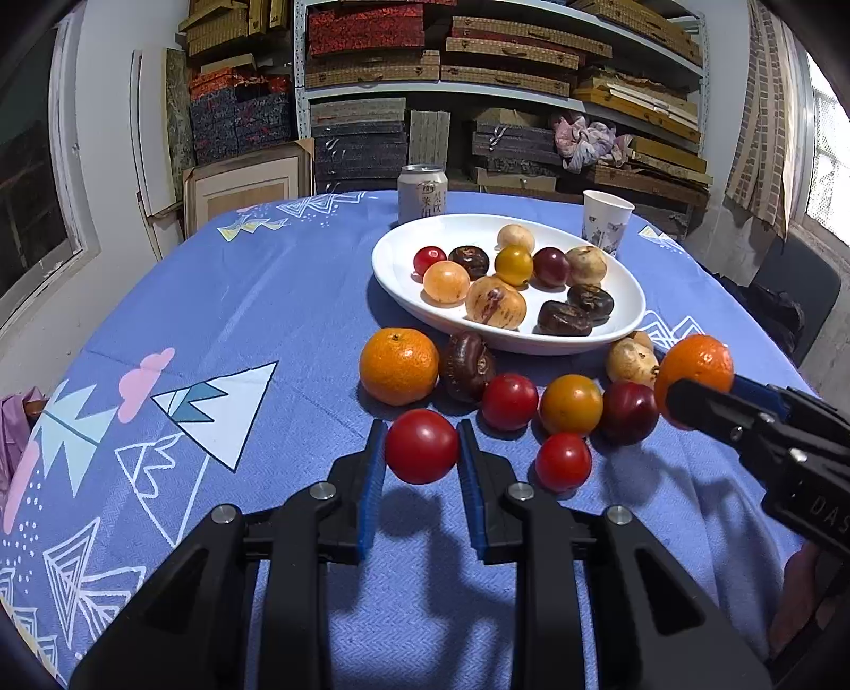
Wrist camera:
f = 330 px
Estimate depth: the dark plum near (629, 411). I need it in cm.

Along the camera's viewing axis, the dark plum near (629, 411) is 15.3 centimetres out.

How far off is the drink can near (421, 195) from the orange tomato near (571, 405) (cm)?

distance from the orange tomato near (571, 405) to the drink can near (421, 195) is roughly 31.7 centimetres

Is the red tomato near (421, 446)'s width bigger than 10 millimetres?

Yep

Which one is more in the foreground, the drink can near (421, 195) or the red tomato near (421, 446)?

Measured from the camera, the closer of the drink can near (421, 195) and the red tomato near (421, 446) is the red tomato.

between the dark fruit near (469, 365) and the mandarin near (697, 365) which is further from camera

In terms of distance to the camera, between the dark fruit near (469, 365) and the mandarin near (697, 365) the larger belongs to the dark fruit.

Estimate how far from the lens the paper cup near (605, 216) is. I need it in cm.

Seen from the camera, the paper cup near (605, 216) lies at a depth of 33.8 centimetres.

